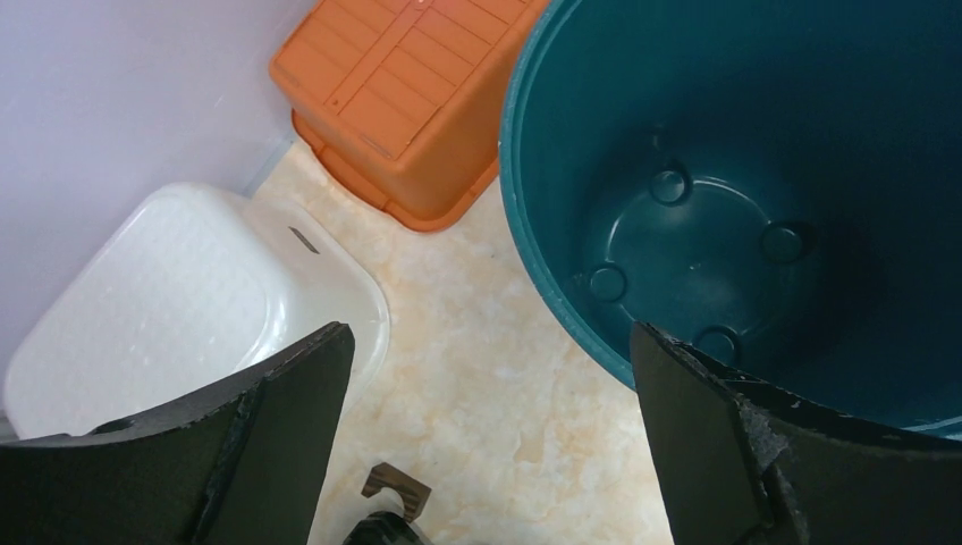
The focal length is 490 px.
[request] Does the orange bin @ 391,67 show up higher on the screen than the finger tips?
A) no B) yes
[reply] B
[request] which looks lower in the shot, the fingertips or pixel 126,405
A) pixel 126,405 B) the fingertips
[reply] A
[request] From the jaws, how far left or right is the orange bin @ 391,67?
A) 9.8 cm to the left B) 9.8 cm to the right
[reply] A
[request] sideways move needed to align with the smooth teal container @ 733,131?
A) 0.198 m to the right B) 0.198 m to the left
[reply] A
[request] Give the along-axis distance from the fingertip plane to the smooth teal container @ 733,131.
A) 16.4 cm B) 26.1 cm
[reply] B
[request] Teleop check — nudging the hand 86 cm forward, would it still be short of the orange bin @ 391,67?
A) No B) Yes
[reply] A
